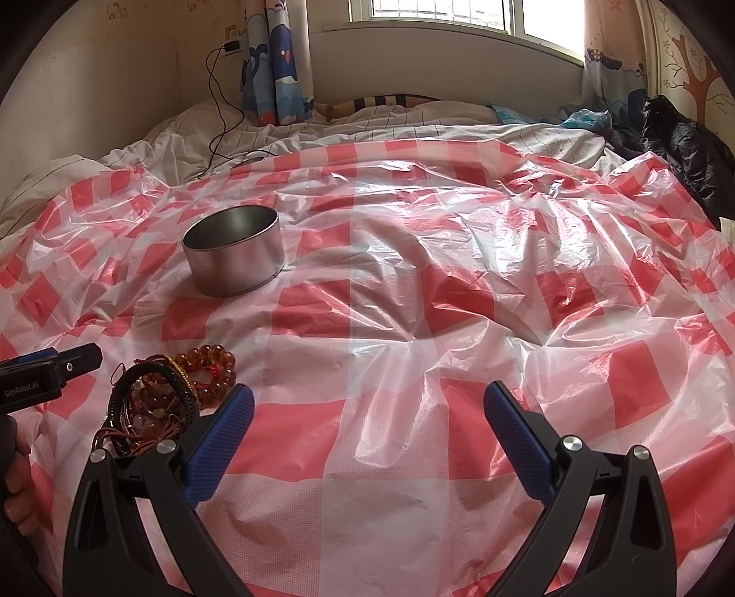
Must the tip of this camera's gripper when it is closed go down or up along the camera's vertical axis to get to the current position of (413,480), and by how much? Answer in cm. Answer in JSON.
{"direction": "down", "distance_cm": 3.2}

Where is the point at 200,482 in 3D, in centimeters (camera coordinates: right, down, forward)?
(-4.9, 5.1, 6.0)

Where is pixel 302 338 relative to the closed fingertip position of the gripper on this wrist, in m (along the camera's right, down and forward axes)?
(-0.045, -0.017, 0.057)

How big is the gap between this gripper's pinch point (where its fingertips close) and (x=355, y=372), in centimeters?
3.5

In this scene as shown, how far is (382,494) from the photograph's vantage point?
3.61 inches

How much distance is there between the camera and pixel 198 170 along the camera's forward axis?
2.067 ft

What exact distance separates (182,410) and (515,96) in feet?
4.29

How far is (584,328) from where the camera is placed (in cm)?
17.7

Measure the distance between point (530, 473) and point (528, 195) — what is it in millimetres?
438

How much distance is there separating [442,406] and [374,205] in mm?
290

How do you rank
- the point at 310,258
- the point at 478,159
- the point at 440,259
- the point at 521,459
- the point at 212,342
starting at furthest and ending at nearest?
1. the point at 478,159
2. the point at 310,258
3. the point at 440,259
4. the point at 212,342
5. the point at 521,459

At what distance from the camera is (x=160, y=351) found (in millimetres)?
189

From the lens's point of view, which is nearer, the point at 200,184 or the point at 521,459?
the point at 521,459

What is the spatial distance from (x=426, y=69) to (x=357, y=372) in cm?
111.4

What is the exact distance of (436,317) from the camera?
19.0 cm

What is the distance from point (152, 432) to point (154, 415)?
0.073 ft

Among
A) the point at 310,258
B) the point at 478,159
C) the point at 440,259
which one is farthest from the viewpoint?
the point at 478,159

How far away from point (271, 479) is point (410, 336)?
0.408 ft

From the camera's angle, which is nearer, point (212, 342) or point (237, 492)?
point (237, 492)

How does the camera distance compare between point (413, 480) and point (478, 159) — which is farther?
point (478, 159)

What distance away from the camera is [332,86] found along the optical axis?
0.79 m

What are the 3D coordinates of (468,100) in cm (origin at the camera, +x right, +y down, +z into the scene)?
(38.2, -79.7, 81.5)

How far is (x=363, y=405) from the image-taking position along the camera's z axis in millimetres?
137

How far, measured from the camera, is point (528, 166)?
1.463 feet

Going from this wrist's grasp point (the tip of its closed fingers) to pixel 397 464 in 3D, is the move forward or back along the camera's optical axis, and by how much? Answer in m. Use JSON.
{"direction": "back", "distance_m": 0.027}

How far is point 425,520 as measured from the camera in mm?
85

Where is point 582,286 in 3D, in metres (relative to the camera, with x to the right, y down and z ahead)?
(0.193, -0.020, 0.202)
